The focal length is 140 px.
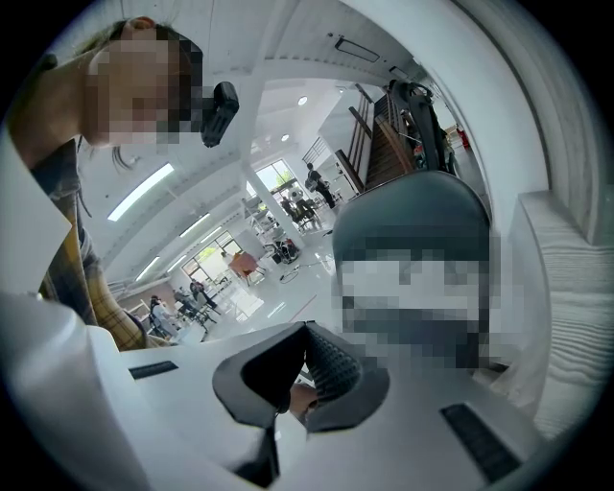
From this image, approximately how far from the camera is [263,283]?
3.18 meters

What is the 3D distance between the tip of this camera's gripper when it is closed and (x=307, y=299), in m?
1.68

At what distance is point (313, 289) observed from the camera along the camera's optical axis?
1.81 meters

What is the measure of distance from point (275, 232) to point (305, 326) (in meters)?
3.66

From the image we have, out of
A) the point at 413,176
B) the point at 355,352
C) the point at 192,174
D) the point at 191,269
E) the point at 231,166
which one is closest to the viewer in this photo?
the point at 355,352

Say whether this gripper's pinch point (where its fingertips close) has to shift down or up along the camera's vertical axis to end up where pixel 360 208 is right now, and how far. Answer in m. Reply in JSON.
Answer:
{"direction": "up", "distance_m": 0.171}

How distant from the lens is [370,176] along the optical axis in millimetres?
3371

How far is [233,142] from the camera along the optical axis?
236.0 centimetres

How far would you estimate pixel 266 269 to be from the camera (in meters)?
3.83

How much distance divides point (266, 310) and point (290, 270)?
3.018ft

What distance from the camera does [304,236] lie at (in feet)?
11.27

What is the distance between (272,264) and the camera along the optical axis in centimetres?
388.9

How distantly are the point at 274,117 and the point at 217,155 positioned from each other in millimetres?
1491

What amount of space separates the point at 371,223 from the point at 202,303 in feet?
14.64

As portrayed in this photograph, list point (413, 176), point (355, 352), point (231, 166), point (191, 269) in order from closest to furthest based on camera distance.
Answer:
point (355, 352) → point (413, 176) → point (231, 166) → point (191, 269)

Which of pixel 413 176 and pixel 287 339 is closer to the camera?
pixel 287 339

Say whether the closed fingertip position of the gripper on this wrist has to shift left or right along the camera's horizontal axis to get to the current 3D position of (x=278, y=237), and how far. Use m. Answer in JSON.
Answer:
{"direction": "left", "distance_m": 0.754}

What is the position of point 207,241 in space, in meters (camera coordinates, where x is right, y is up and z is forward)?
(-3.410, 0.331, 4.323)

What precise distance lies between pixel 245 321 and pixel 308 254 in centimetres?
170.4

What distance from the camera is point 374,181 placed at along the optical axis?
10.628 ft

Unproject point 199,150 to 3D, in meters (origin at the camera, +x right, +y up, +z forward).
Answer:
(-1.940, 1.795, 1.892)

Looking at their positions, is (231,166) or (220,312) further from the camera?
(220,312)

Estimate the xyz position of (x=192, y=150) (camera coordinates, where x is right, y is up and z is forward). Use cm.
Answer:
(-198.1, 172.7, 177.2)

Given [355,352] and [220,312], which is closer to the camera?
[355,352]

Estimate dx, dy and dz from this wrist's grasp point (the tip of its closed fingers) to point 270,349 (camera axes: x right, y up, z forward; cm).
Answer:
(-1.4, -0.1, -3.7)

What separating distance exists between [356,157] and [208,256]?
5461 millimetres

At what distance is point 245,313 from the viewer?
2.43 metres
